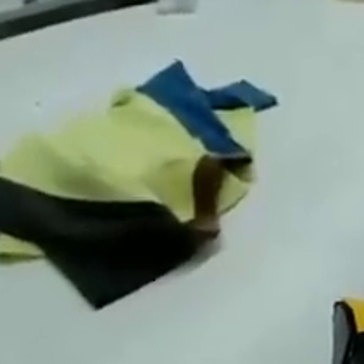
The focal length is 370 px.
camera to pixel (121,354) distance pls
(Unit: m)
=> 0.205
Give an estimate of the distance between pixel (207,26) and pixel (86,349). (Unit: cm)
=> 81.4
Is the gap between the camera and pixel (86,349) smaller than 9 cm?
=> No.
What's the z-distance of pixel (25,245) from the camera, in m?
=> 0.275
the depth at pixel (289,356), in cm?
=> 19.8
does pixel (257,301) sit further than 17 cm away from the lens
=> Yes.
